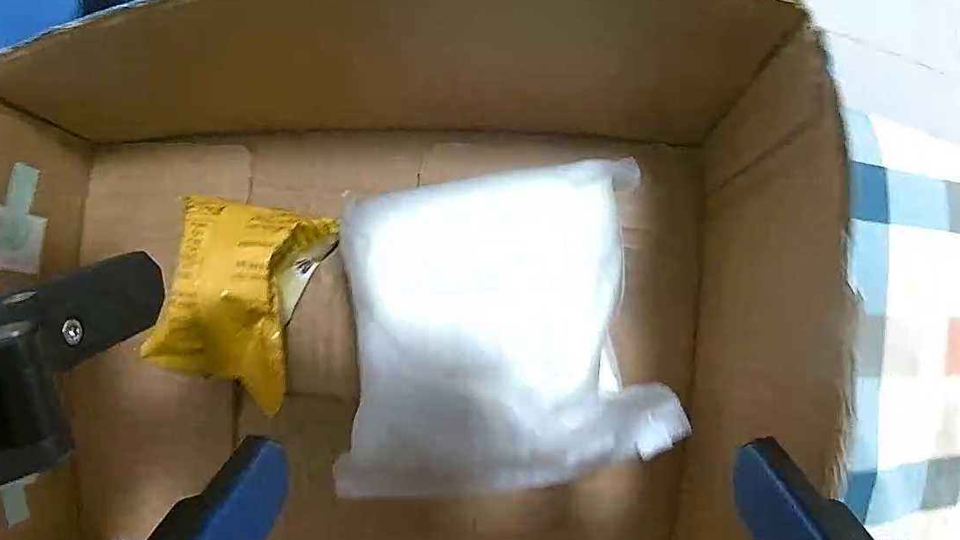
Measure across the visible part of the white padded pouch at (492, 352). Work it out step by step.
True span ≈ 10.2 cm
Edges: (460, 180), (519, 490)
Apparent span = √((519 - 460)² + (490 - 180)²) = 316 px
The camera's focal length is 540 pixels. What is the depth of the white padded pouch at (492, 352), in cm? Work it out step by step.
Depth = focal length · true span / apparent span = 540 · 10.2 / 316 = 17.4 cm
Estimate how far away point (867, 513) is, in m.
0.20
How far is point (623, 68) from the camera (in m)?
0.16
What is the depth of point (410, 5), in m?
0.14
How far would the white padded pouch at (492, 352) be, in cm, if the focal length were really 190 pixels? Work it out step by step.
Depth = focal length · true span / apparent span = 190 · 10.2 / 316 = 6.1 cm
